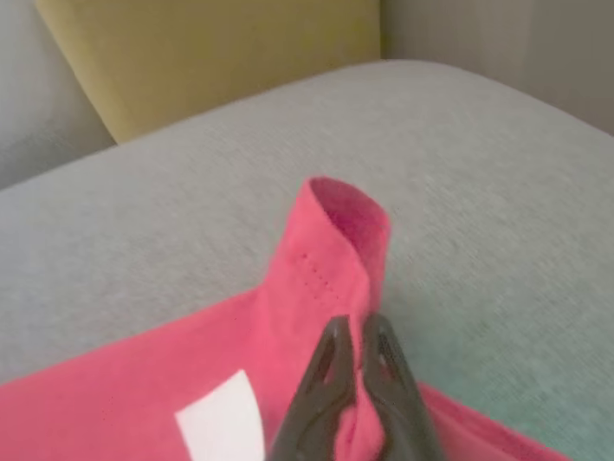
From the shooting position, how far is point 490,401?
132 millimetres

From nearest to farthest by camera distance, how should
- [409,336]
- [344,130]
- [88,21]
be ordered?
[409,336] → [344,130] → [88,21]

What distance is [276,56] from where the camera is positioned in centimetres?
44.3

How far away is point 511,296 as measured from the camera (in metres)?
0.161

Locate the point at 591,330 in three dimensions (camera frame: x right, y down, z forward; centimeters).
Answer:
(10.6, 3.7, 14.5)

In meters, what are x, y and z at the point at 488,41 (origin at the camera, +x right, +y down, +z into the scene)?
(0.167, -0.173, 0.401)

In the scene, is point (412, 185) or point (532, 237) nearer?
point (532, 237)

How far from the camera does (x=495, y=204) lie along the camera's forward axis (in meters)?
0.204

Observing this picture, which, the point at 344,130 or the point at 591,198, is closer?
the point at 591,198

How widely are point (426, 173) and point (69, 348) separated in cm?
18.6

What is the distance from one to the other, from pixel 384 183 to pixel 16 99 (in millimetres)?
457

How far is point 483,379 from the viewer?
13.8cm

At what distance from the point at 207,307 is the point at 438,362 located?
97 millimetres

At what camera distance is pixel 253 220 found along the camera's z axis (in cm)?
22.1

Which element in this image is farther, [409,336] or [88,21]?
[88,21]

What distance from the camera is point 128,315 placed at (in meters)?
0.186

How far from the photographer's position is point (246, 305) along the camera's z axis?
0.168m

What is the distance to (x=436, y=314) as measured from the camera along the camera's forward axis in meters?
0.161

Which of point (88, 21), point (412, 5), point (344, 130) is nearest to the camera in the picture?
point (344, 130)

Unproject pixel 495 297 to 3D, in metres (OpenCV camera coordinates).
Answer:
(0.075, 0.026, 0.162)

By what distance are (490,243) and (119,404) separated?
6.33 inches

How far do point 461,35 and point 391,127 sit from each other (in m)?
0.220

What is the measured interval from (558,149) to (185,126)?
24.6 cm
